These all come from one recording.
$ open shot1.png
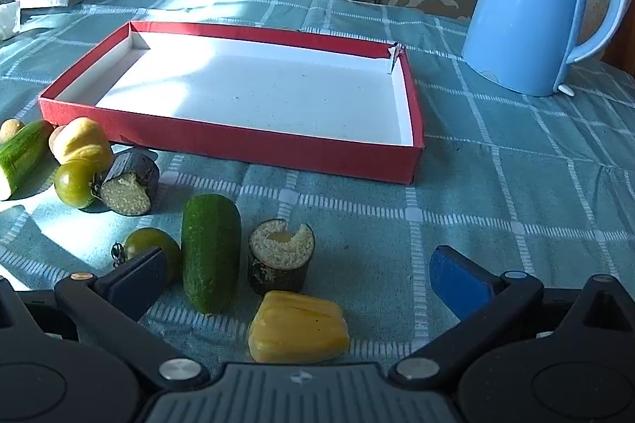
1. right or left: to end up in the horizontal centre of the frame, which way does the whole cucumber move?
Right
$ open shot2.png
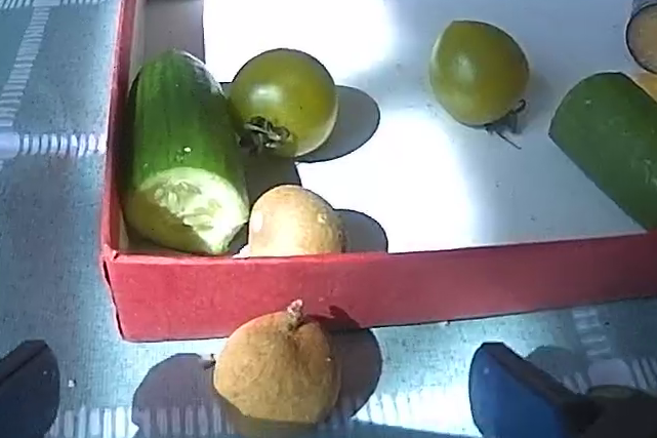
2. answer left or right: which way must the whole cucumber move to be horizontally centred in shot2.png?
Left
